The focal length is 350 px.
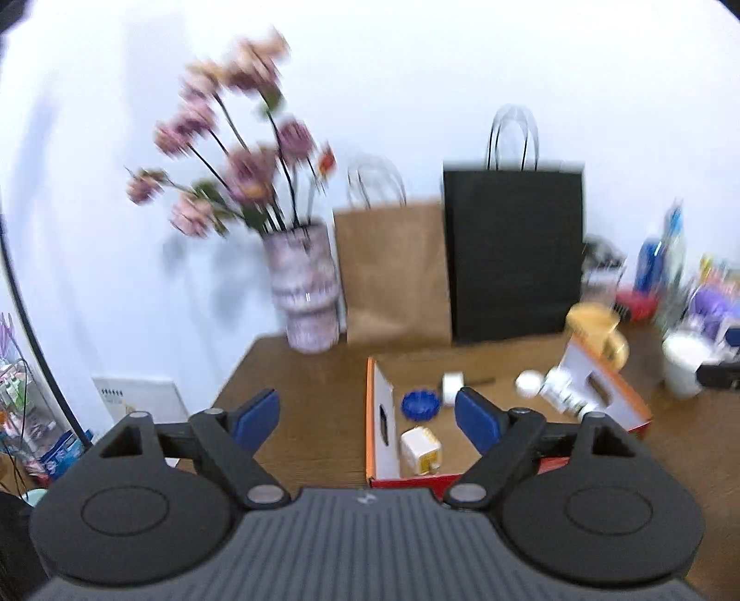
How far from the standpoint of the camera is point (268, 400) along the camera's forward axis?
12.8cm

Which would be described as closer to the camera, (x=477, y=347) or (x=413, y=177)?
(x=477, y=347)

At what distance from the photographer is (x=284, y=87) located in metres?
0.572

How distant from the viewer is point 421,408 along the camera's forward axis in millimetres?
461

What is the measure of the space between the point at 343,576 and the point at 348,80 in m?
0.709

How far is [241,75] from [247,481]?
398 mm

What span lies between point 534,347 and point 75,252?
1.194 meters

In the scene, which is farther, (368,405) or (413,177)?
(413,177)

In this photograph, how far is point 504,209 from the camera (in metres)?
0.541

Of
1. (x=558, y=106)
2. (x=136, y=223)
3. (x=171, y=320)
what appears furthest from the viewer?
(x=171, y=320)

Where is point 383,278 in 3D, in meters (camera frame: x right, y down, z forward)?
(0.029, -0.058, 0.656)

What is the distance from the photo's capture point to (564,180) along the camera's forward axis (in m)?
0.504

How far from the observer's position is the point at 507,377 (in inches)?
20.49

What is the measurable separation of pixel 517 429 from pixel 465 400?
1.64 inches

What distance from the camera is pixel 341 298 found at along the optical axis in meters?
0.736

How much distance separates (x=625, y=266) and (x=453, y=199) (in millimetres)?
499

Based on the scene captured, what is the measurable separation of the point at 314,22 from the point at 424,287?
0.587 meters

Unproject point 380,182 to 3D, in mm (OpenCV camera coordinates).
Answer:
(25, -244, 642)

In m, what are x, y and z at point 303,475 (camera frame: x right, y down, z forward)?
(-0.081, 0.209, 0.393)

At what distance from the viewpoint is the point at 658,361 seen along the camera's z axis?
469 mm

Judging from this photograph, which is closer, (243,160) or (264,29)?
(243,160)

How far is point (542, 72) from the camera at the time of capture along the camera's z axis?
51.0 cm

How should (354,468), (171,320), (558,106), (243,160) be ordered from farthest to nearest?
(171,320) → (558,106) → (243,160) → (354,468)
